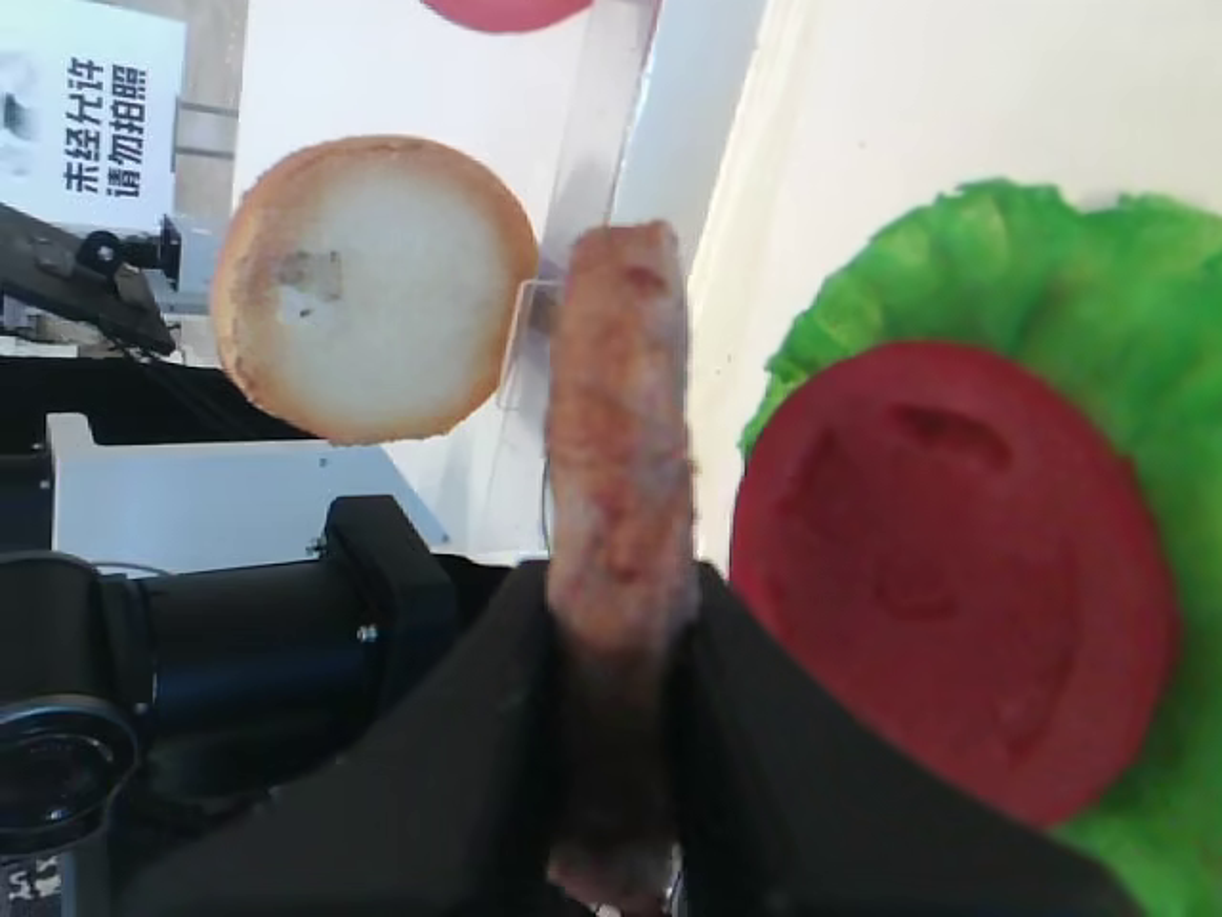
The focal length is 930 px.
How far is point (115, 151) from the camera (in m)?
2.902
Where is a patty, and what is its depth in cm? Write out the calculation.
Position in the image: (619, 440)
Endpoints: (548, 569), (695, 569)
Apparent size = 695 - 548 = 147 px
Real size ≈ 1.6 cm
Depth = focal length * real size / apparent size = 930 * 1.6 / 147 = 10.1 cm
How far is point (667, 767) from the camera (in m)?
0.101
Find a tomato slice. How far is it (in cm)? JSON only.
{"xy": [951, 575], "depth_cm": 14.9}
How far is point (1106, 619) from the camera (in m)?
0.129
